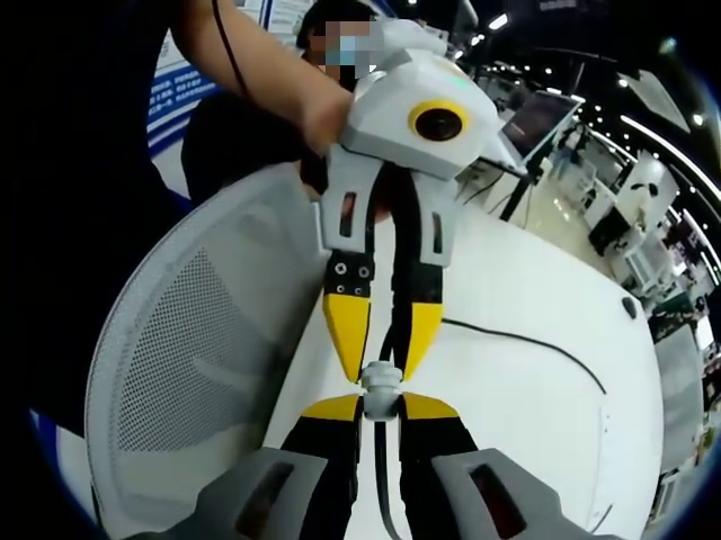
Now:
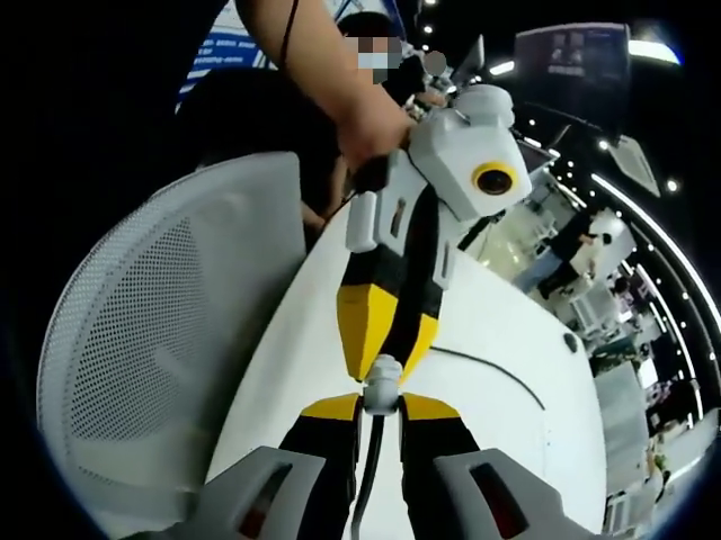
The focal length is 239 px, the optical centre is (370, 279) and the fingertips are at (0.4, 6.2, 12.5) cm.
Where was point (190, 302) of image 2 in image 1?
[223, 321]
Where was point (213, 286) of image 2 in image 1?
[244, 301]
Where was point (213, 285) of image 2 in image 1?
[244, 300]
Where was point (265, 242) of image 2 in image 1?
[290, 247]
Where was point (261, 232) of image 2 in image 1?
[283, 238]
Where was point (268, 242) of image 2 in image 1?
[293, 247]
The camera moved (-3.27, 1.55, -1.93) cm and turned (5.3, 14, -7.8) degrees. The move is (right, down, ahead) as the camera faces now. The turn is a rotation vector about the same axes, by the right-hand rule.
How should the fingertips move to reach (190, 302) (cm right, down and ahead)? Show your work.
In image 1: (223, 321)
Lens distortion: too large to triangulate
Depth by eye ≈ 19.2 cm
Right of the camera ≈ -18.4 cm
Down from the camera ≈ 2.3 cm
Offset = (right, down, depth) - fingertips = (-18.4, 2.3, 19.2) - (0.4, 6.2, 12.5) = (-18.8, -3.9, 6.7) cm
Between the fingers? no
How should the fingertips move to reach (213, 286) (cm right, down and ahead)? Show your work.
In image 1: (244, 301)
Lens distortion: too large to triangulate
Depth by eye ≈ 22.1 cm
Right of the camera ≈ -17.3 cm
Down from the camera ≈ 0.7 cm
Offset = (right, down, depth) - fingertips = (-17.3, 0.7, 22.1) - (0.4, 6.2, 12.5) = (-17.7, -5.5, 9.6) cm
Between the fingers? no
